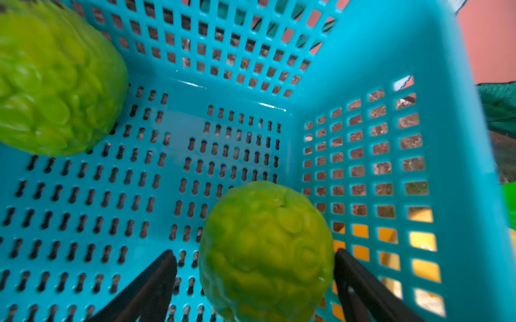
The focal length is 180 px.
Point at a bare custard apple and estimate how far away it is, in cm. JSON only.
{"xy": [265, 223], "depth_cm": 8.0}
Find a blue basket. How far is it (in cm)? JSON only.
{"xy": [362, 69], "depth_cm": 11.4}
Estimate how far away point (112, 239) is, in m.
0.114
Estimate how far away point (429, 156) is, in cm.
7.9
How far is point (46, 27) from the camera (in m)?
0.070
